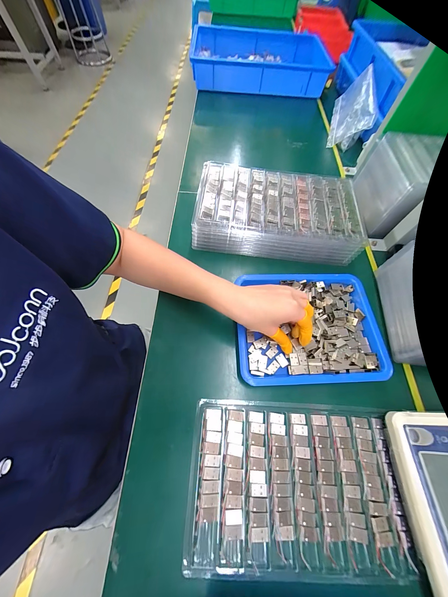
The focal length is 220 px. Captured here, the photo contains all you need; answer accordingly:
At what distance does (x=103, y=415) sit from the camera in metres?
0.261

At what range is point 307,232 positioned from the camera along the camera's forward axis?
0.373m

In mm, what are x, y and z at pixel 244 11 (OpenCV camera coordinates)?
(96, -1367, 1039)

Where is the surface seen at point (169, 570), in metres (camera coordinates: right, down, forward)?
(-0.057, 0.286, 0.229)

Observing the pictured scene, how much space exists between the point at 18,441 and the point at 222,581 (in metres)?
0.246

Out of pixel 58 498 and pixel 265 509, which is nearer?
pixel 58 498

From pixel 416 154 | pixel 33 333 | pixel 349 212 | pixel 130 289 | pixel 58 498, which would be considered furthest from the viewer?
pixel 130 289

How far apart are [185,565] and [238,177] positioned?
1.791 feet

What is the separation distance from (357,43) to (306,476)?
3.471 ft

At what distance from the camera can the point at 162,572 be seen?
229 millimetres

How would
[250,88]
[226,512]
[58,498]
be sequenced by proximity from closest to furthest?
[58,498] → [226,512] → [250,88]

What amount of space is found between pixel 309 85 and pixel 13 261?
901 millimetres

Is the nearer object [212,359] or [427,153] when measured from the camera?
[212,359]

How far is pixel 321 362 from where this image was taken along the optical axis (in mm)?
312

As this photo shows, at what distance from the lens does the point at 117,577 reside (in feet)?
0.736

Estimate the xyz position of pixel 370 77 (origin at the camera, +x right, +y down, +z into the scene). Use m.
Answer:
(0.354, -0.535, 0.529)

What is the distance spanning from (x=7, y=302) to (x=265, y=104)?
880 millimetres

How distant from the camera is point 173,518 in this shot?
0.249m

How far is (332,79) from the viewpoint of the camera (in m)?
0.741

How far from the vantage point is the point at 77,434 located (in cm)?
22.0

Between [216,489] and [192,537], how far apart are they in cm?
4.8

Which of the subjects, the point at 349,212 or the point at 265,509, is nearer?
the point at 265,509

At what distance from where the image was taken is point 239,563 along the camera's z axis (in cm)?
23.0
